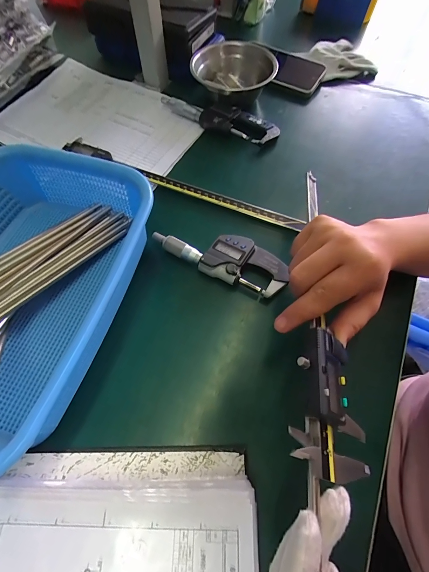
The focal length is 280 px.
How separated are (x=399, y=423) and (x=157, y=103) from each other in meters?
0.53

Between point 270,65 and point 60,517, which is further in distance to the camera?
point 270,65

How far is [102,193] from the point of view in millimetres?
319

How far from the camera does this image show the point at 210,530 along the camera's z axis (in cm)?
19.6

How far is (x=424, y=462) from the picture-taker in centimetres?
27.1

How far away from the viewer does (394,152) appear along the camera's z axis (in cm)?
39.2

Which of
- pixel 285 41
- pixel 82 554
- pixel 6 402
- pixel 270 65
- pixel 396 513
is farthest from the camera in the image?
pixel 285 41

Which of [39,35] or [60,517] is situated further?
[39,35]

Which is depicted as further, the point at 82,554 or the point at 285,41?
the point at 285,41

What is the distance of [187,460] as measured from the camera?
23.5cm

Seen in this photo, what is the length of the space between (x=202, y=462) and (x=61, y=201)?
0.33 meters

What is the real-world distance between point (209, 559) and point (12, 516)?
14.4cm

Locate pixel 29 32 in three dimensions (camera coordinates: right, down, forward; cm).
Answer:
(-28.3, -38.8, 42.8)

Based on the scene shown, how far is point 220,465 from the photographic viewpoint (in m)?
0.23

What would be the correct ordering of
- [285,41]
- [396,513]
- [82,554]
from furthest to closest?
[285,41]
[396,513]
[82,554]

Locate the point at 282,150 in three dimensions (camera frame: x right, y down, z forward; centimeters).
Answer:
(9.7, -19.3, 39.8)

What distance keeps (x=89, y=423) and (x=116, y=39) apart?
53.1 cm

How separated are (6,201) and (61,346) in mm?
184

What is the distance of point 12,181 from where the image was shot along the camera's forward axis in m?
0.32

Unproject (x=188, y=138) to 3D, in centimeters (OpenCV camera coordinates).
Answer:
(-3.9, -21.9, 41.5)

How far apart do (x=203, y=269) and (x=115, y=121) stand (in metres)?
0.29

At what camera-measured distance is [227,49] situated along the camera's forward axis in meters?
0.43

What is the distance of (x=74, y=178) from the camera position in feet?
1.03
